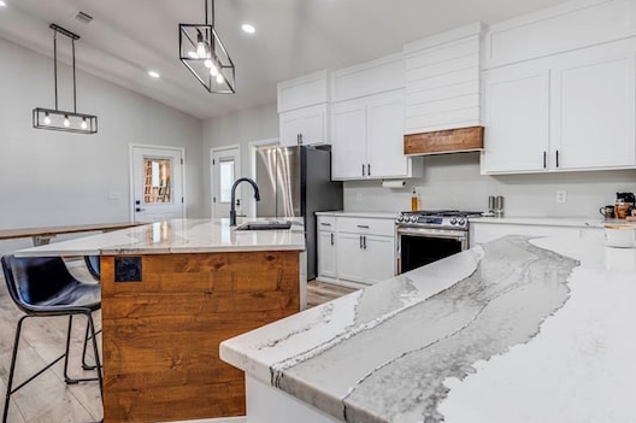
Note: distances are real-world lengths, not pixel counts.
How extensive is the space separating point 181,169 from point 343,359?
7.15 m

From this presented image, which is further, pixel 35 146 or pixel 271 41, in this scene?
pixel 35 146

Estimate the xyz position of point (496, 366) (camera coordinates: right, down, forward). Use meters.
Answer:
(0.25, 0.22, 0.51)

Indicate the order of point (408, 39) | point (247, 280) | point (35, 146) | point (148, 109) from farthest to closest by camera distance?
point (148, 109) → point (35, 146) → point (408, 39) → point (247, 280)

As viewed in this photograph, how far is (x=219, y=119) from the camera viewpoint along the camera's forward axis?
23.1ft

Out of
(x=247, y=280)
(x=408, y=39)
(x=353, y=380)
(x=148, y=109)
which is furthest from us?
(x=148, y=109)

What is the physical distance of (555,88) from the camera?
291 centimetres

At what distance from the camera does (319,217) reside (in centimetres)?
450

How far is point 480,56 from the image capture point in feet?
10.7

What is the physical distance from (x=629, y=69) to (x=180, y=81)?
549cm

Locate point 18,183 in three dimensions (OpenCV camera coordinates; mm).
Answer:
(-4187, -398, 5378)

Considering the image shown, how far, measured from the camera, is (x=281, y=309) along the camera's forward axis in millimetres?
1820

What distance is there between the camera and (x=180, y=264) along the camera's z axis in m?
1.77

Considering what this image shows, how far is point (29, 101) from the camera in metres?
5.42

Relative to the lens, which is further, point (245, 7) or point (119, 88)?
point (119, 88)

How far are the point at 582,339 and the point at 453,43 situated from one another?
11.2ft

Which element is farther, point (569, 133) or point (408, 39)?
point (408, 39)

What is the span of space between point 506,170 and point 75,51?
5812 mm

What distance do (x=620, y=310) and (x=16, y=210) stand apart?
6.70 meters

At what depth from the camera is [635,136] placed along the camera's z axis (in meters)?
2.58

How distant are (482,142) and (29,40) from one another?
5.97 m

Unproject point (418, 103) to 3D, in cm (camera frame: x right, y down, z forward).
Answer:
(103, -110, 367)

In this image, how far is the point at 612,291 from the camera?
0.87m
